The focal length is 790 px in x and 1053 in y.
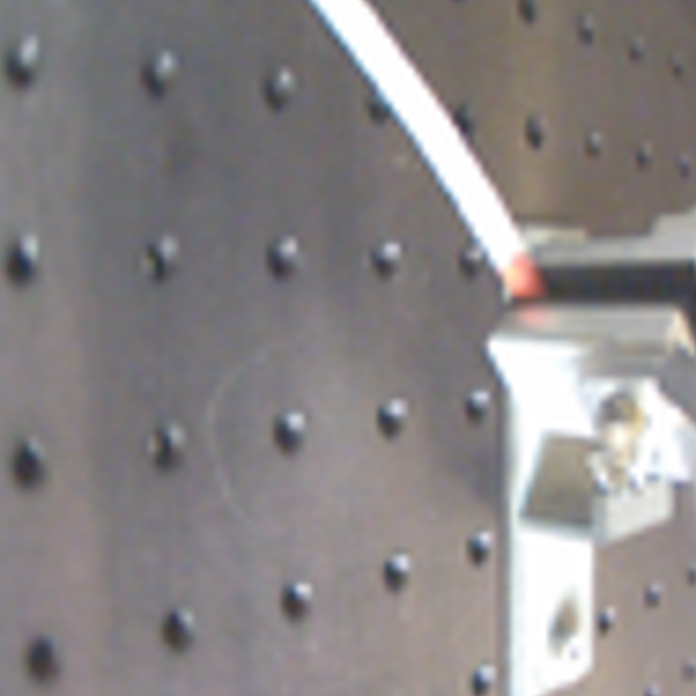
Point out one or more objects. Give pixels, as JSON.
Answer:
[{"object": "cable", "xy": [381, 62]}]

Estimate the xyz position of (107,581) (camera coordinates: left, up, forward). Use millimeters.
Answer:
(41, -29, 127)

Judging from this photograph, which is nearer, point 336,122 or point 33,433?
point 33,433

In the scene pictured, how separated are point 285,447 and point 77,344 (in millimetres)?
42

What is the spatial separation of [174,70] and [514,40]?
0.091 meters

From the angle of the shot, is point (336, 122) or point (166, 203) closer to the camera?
point (166, 203)

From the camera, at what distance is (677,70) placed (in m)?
0.236

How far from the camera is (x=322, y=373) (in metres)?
0.153

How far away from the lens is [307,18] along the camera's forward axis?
151 mm

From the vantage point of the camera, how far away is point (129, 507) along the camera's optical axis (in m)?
0.129

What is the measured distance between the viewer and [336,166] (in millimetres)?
155

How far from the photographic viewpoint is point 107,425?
127mm

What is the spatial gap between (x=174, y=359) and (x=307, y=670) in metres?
0.053

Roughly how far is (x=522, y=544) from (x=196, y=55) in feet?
0.364

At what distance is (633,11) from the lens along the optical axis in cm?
21.9

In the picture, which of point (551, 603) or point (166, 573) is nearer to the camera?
point (166, 573)

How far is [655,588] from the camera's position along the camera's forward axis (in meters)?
0.224

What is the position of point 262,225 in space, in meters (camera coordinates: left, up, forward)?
(0.016, 0.017, 0.145)
